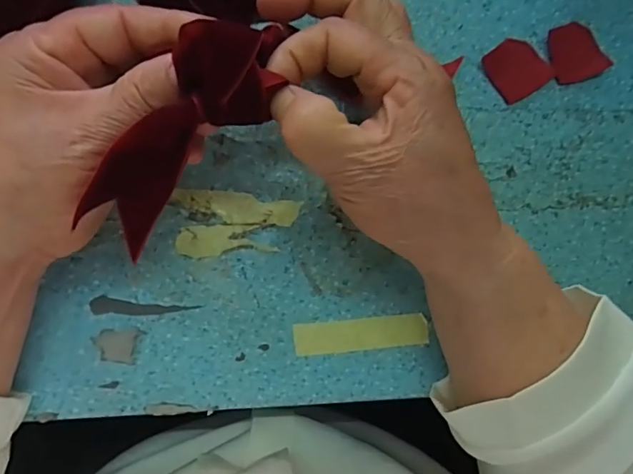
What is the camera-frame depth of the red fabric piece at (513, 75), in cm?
29.5
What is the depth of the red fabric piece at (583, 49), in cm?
29.9
